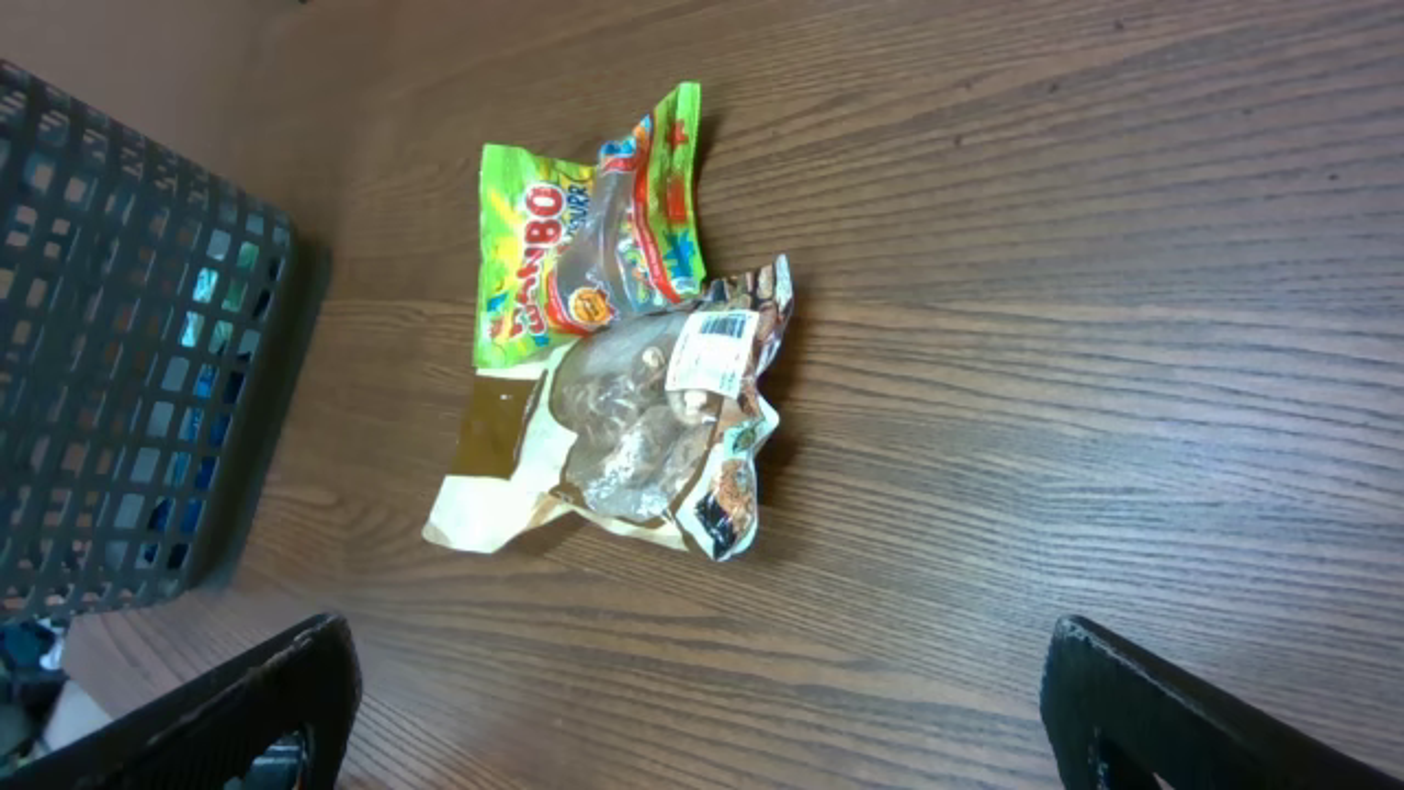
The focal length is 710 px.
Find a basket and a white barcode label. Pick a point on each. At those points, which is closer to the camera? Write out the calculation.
Basket: at (159, 281), depth ≈ 53.4 cm
White barcode label: at (709, 360), depth ≈ 35.0 cm
Depths: 35.0 < 53.4
Closer to the camera: white barcode label
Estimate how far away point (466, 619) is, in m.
0.448
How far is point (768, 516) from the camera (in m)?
0.350
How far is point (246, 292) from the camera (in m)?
0.589
